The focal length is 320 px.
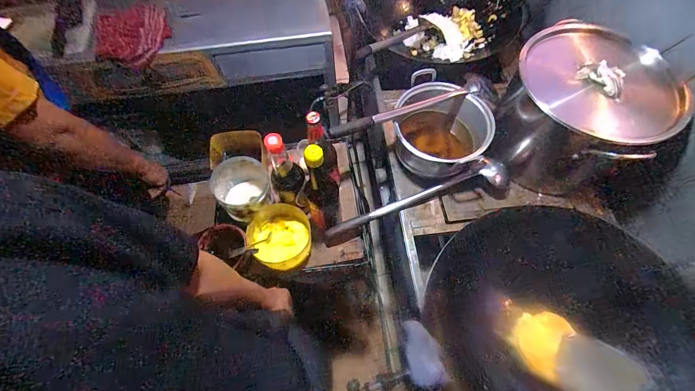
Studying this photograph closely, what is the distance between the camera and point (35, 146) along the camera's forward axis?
50.6cm

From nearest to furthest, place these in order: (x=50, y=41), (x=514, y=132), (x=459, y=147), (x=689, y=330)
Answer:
(x=689, y=330) → (x=514, y=132) → (x=459, y=147) → (x=50, y=41)

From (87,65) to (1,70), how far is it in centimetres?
63.2

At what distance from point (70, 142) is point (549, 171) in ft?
3.225

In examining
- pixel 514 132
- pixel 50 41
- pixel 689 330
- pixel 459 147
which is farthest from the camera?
pixel 50 41

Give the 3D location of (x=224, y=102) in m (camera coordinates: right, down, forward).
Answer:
(-0.449, -0.340, 1.178)

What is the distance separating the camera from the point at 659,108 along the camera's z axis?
1.985 ft

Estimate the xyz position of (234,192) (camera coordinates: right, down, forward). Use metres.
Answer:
(-0.282, -0.008, 0.802)

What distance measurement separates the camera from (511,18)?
0.923m

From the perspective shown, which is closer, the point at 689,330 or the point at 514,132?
the point at 689,330

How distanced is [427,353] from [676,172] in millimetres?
623

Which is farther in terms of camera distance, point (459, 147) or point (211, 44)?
point (211, 44)

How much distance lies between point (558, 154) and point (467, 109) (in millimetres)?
224

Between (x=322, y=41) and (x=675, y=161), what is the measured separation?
0.936 m

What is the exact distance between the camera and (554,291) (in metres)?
0.656

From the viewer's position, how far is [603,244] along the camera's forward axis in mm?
623

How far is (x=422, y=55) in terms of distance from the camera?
101.3 cm

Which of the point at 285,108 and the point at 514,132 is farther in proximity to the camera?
the point at 285,108

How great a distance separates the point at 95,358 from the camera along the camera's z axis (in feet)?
1.522

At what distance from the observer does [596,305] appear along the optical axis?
2.025 ft

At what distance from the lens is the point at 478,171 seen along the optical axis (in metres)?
0.734

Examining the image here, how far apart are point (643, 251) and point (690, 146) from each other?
0.238m

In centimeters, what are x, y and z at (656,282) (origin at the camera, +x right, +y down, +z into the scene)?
(54.9, 15.5, 57.3)
